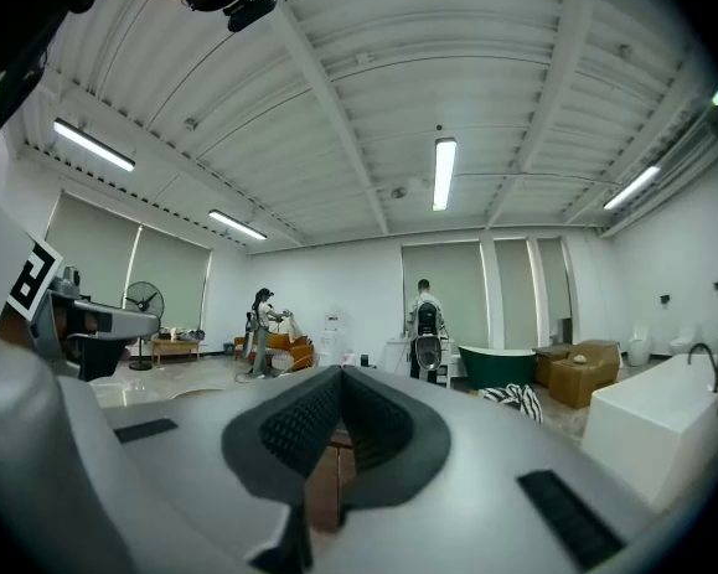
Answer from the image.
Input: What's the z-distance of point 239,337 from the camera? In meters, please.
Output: About 3.529 m
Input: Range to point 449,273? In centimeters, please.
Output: About 328.1 cm
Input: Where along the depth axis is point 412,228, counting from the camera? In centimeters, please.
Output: About 327.1 cm
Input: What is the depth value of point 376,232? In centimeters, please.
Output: About 350.0 cm
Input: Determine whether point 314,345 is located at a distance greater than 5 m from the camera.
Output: No
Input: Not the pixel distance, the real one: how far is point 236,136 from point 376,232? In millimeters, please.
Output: About 2723 mm
